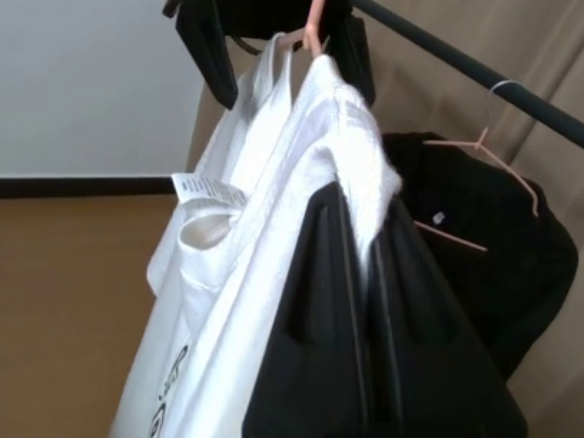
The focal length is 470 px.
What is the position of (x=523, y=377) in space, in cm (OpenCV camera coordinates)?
(42.3, 28.8, 80.7)

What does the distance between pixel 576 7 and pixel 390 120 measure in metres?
0.43

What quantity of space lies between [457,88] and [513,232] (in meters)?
0.33

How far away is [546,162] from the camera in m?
0.71

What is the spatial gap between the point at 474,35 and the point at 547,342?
544mm

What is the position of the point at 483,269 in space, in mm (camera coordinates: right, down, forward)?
(288, 76, 671)

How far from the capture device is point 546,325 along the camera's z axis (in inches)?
29.97

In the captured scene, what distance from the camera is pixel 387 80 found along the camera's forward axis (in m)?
0.99

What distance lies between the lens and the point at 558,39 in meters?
0.66

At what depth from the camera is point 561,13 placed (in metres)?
0.65

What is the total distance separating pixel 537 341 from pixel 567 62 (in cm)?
46.4

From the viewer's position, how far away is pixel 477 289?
0.68 m

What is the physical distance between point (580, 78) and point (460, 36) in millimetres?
229

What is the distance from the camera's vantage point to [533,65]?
2.283ft

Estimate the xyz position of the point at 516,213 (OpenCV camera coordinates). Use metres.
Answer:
(0.325, -0.007, 0.642)

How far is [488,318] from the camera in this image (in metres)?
0.73

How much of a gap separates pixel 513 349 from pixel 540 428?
0.15 m

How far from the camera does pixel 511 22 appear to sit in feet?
2.34
